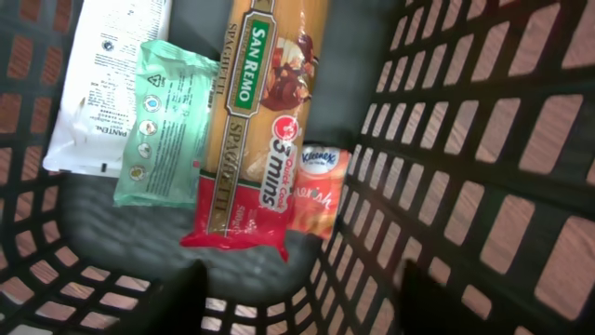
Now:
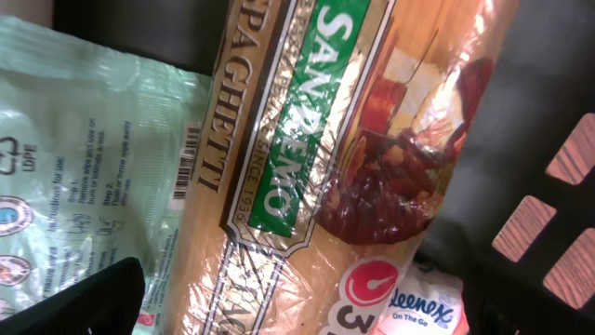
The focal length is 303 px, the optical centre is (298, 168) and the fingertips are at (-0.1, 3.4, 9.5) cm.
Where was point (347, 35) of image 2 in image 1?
[263, 35]
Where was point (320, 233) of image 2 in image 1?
[262, 107]
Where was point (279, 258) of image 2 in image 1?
[246, 119]
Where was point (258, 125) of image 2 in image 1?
[235, 68]
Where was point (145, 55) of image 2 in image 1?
[198, 53]
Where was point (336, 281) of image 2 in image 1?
[270, 128]
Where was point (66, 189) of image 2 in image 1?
[171, 95]
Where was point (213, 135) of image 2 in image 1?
[221, 74]
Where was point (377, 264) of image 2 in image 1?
[286, 119]
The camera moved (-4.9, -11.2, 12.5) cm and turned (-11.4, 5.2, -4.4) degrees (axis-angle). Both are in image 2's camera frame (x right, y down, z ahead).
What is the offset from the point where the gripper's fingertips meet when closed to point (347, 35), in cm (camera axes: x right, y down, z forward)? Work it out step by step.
Match in image 1: (263, 35)
Lens distortion: small
With the camera's turn undone = (263, 35) rotated by (11.4, -5.2, 4.4) degrees = (243, -52)
Disparity in x = 243 - 347 = -104 px
Pixels from centre = 243 - 298 = -55 px
Depth = (focal length × move right - pixels from centre × move ahead) / disparity = (303 × (-4.9) - (-55) × 12.5) / (-104) = (-1484.7 - (-687.5)) / (-104) = -797.2 / (-104) = 7.7 cm
Right of the camera = (x - centre x) × depth / focal length = (347 - 298) × 7.7 / 303 = 1.2 cm
Down from the camera = (y - centre y) × depth / focal length = (35 - 168) × 7.7 / 303 = -3.4 cm
Offset = (right, down, depth) - fingertips = (1.2, -3.4, 7.7) - (-0.1, 3.4, 9.5) = (1.3, -6.8, -1.8) cm
Is that point where the fingertips would close? no
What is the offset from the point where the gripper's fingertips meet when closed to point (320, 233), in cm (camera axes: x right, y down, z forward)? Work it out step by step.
Match in image 1: (262, 107)
Lens distortion: small
With the camera's turn undone = (262, 107) rotated by (11.4, -5.2, 4.4) degrees = (238, 35)
Disparity in y = 35 - 233 = -198 px
Pixels from centre = 35 - 168 = -133 px
Depth = (focal length × move down - pixels from centre × move ahead) / disparity = (303 × (-11.2) - (-133) × 12.5) / (-198) = (-3393.6 - (-1662.5)) / (-198) = -1731.1 / (-198) = 8.7 cm
Right of the camera = (x - centre x) × depth / focal length = (320 - 298) × 8.7 / 303 = 0.6 cm
Down from the camera = (y - centre y) × depth / focal length = (233 - 168) × 8.7 / 303 = 1.9 cm
Offset = (right, down, depth) - fingertips = (0.6, 1.9, 8.7) - (-0.1, 3.4, 9.5) = (0.7, -1.5, -0.8) cm
Is that point where the fingertips would close? maybe
